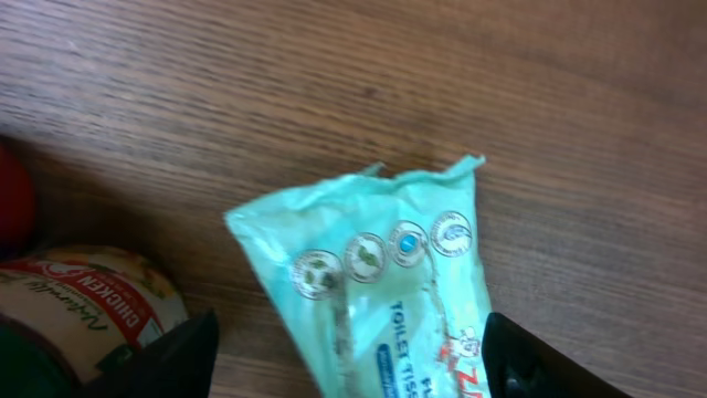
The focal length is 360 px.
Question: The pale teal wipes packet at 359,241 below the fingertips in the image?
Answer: no

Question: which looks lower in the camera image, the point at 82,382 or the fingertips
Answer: the point at 82,382

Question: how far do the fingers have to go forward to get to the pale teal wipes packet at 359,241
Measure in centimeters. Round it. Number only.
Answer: 2

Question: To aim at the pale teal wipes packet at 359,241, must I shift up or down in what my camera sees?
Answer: up

